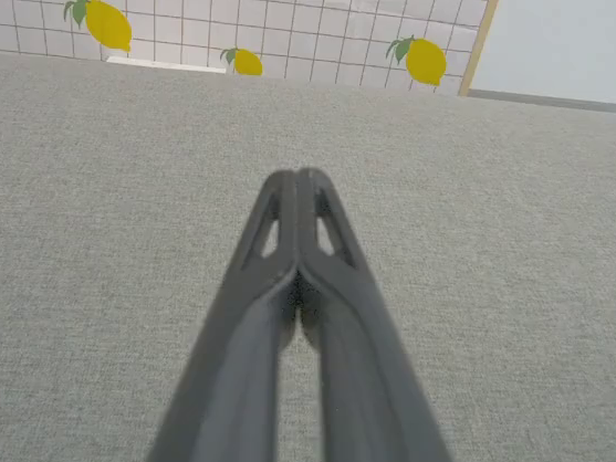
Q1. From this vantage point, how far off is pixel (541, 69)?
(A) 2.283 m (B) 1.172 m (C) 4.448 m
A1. B

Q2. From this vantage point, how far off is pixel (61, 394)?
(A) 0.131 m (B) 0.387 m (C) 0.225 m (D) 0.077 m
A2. C

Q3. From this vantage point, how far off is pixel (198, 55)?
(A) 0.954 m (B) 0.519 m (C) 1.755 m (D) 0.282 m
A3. A

